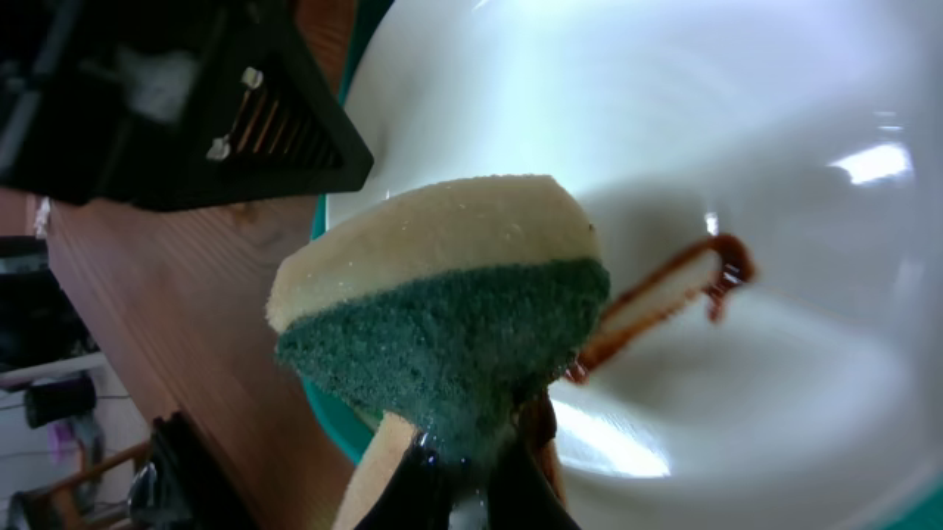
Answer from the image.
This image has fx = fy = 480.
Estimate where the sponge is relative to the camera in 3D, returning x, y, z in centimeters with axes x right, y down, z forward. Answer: (-0.5, 0.6, 7.5)
